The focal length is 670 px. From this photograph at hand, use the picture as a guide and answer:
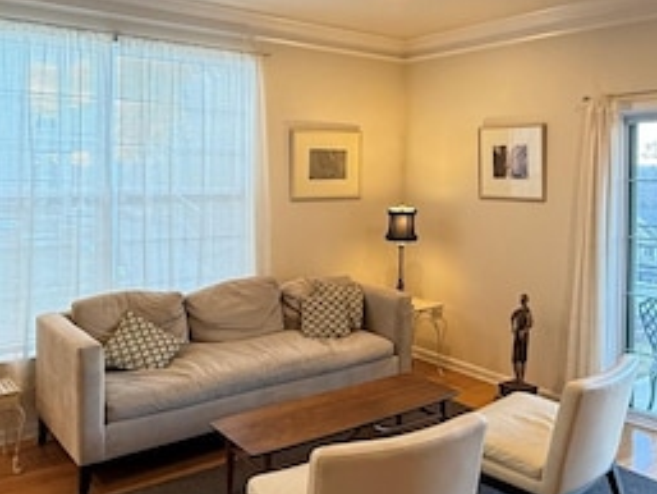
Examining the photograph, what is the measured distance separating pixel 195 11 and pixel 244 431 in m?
2.65

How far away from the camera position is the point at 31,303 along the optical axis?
414 centimetres

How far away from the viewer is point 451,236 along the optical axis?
510cm

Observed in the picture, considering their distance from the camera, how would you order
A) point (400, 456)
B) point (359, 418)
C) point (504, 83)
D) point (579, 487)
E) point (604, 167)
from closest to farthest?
point (400, 456), point (579, 487), point (359, 418), point (604, 167), point (504, 83)

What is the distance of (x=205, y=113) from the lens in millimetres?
4519

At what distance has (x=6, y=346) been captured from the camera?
411cm

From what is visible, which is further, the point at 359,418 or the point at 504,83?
the point at 504,83

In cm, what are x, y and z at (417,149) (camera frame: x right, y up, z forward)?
(77, 81, 536)

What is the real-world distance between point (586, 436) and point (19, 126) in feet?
11.0

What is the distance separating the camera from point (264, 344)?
169 inches

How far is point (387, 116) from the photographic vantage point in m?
5.35

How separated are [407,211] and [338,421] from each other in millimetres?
2172

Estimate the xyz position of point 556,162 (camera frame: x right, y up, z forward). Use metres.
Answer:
(1.53, 0.56, 4.22)

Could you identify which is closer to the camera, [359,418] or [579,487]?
[579,487]

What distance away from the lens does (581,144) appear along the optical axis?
3949 mm

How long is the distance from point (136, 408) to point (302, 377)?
918 mm

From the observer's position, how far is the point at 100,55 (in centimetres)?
415

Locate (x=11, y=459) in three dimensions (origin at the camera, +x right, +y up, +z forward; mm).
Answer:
(-1599, -1081, 4027)

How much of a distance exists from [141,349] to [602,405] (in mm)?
2454

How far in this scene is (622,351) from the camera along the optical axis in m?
3.96

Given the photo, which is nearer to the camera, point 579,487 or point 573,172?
point 579,487

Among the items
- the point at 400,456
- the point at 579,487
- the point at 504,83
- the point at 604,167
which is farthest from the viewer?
the point at 504,83

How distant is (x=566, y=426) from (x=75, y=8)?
137 inches
